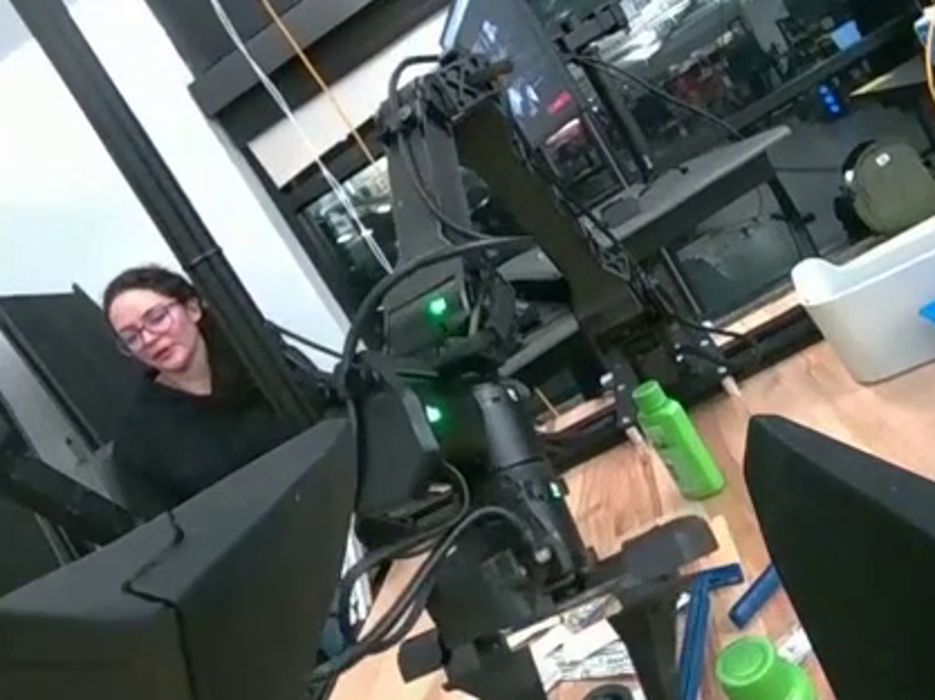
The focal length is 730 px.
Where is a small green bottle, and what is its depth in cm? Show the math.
Pixel: (667, 422)
Opposite edges: (641, 385), (710, 495)
Apparent span = sqrt((710 - 641)^2 + (495 - 385)^2) = 130 px
Physical span ≈ 10.0 cm
Depth = focal length * physical span / apparent span = 730 * 10.0 / 130 = 56.2 cm
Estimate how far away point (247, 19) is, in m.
3.472
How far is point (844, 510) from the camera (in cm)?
8.2
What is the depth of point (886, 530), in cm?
7.5
